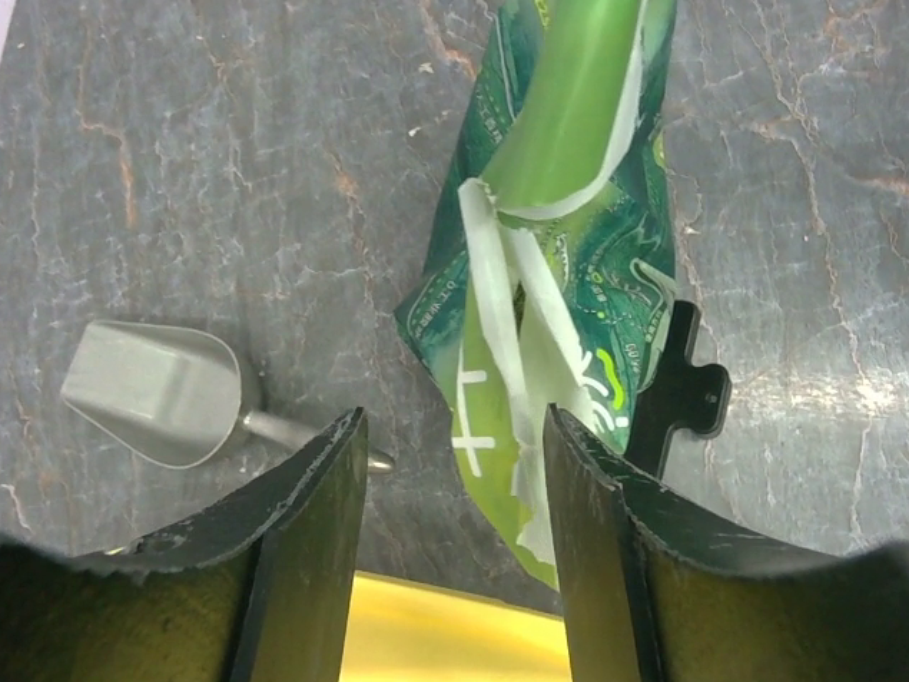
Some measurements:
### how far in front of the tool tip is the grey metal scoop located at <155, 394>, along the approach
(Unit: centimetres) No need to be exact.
15 centimetres along the approach axis.

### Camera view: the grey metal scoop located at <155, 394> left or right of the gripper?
Left.

